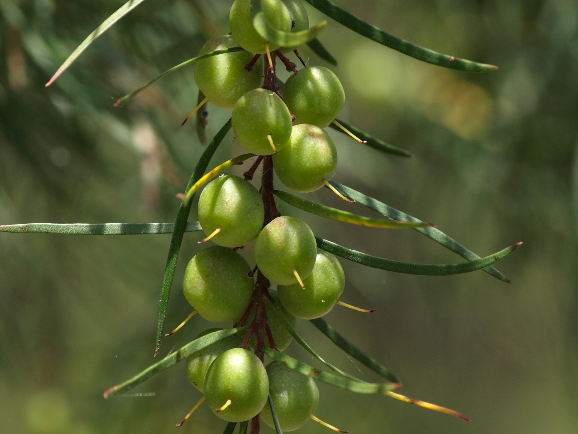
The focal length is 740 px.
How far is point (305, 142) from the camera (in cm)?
11.3
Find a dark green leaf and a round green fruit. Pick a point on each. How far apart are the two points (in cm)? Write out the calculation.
Dark green leaf: at (182, 227), depth ~ 11.5 cm
Round green fruit: at (218, 284), depth ~ 11.5 cm
Difference across the image ~ 1.1 cm
Depth difference = 11.5 - 11.5 = 0.0 cm
Straight-line distance = sqrt(difference across the image**2 + depth difference**2) = sqrt(1.1**2 + 0.0**2) = 1.1 cm
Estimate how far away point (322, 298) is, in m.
0.116
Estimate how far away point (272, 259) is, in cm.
11.0
